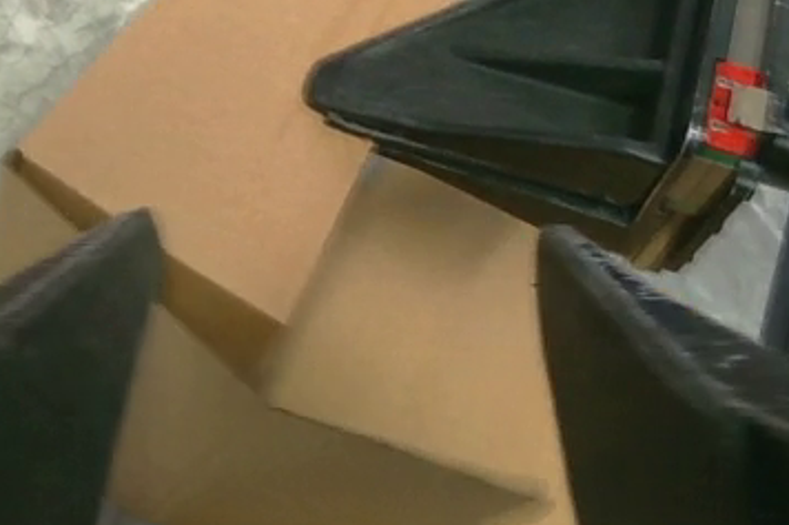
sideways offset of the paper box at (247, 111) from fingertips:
left: 1 inch
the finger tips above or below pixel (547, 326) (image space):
above
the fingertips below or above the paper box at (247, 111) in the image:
below
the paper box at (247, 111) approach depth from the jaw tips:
2 inches
